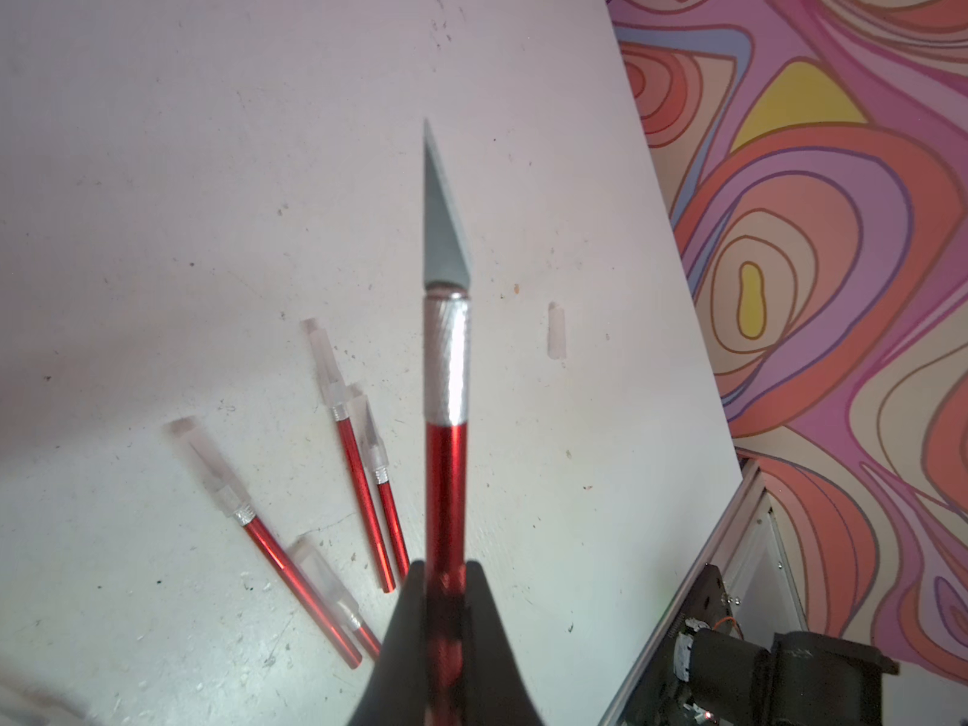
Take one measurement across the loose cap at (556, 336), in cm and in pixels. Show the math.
Actual span ≈ 4.6 cm
Endpoints: (556, 303), (556, 359)
Apparent span = 359 - 303 = 56 px
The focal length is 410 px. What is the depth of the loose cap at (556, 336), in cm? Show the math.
Depth = focal length · actual span / apparent span = 410 · 4.6 / 56 = 33.7 cm
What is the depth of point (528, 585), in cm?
29.0
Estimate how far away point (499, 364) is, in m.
0.30
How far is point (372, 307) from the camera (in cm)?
24.9
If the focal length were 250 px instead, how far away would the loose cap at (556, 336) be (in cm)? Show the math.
Depth = focal length · actual span / apparent span = 250 · 4.6 / 56 = 20.5 cm
